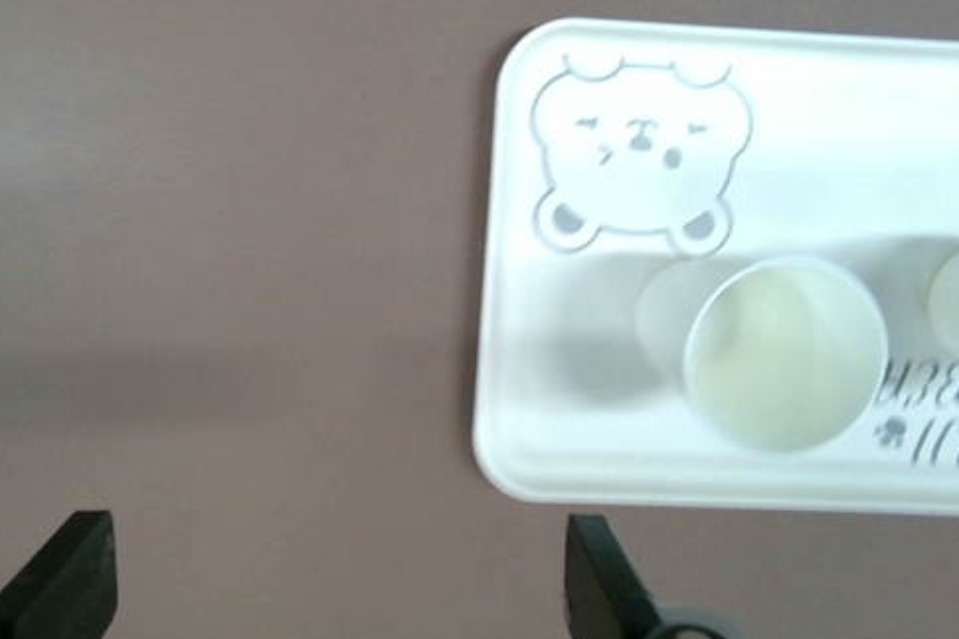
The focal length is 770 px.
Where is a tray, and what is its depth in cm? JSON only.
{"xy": [598, 418], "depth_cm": 36.8}
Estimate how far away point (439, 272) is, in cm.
36.0
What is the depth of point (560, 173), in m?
0.352
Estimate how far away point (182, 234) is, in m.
0.355
